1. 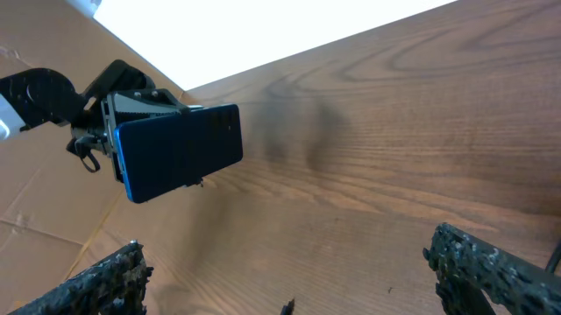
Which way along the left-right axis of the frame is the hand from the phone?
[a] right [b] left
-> a
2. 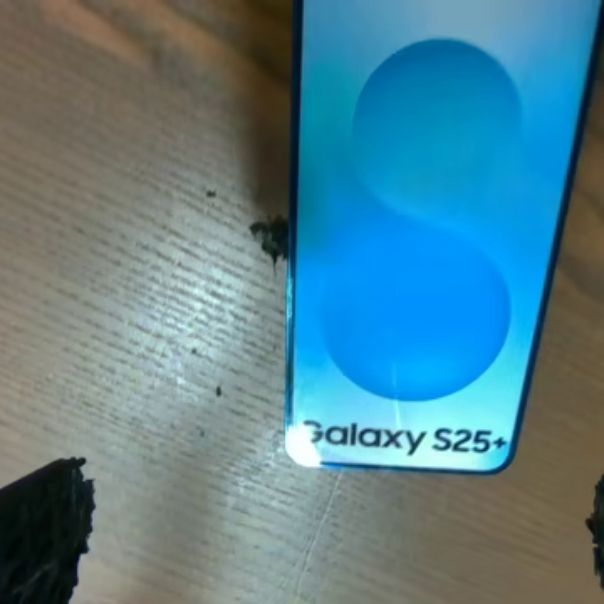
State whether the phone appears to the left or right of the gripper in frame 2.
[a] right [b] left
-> a
